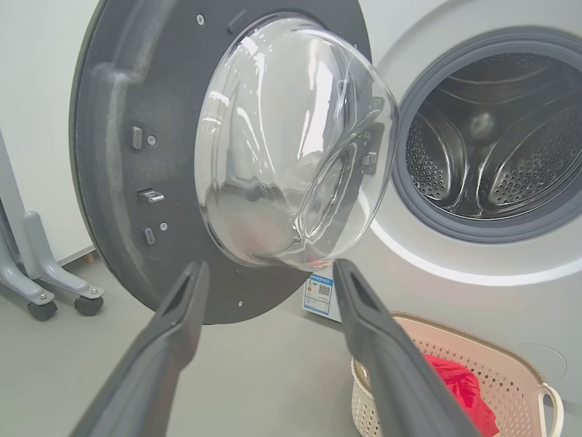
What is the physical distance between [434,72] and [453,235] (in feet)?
0.936

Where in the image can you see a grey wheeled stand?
(36, 272)

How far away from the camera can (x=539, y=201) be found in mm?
545

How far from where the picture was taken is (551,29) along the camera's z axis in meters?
0.470

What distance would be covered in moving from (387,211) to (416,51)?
0.902ft

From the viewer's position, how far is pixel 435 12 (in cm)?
51.2

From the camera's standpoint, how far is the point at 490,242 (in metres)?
0.592

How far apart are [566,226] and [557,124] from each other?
6.52 inches

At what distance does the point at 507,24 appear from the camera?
0.486 metres

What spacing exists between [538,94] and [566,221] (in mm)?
210

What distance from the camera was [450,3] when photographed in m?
0.498

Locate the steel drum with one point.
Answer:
[499, 141]

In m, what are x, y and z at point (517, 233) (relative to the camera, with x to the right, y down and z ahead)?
(0.392, 0.026, 0.571)

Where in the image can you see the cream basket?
(512, 377)

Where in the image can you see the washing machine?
(532, 291)

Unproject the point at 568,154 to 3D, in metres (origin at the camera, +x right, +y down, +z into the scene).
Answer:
(0.429, -0.099, 0.514)

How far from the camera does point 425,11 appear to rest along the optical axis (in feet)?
1.672

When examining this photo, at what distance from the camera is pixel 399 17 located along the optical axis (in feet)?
1.721
